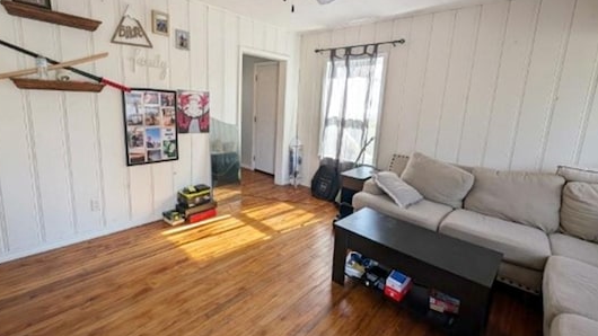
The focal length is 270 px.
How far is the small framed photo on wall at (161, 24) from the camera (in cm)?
282.8
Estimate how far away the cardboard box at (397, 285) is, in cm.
189.2
